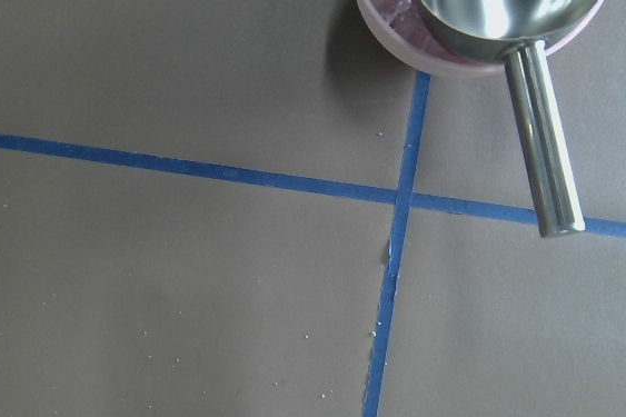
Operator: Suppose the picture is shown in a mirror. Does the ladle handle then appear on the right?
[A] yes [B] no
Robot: B
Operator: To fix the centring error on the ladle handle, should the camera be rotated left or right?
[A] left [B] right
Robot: B
